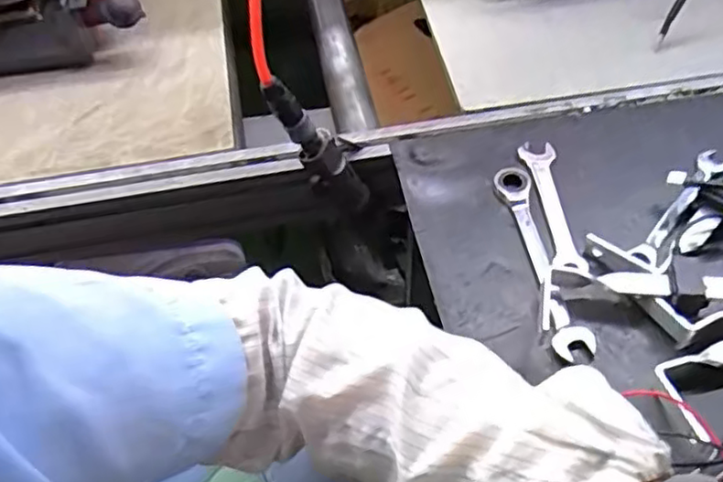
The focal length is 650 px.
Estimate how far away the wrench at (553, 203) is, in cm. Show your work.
Edges: (546, 142), (588, 278)
True size across the view ≈ 13.0 cm
Apparent size = √((588 - 546)² + (278 - 142)²) = 142 px
Depth = focal length × true size / apparent size = 650 × 13.0 / 142 = 59.5 cm
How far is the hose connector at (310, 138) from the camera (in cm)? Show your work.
Edges: (263, 84), (361, 211)
True size across the view ≈ 15.0 cm
Apparent size = √((361 - 263)² + (211 - 84)²) = 160 px
Depth = focal length × true size / apparent size = 650 × 15.0 / 160 = 60.9 cm
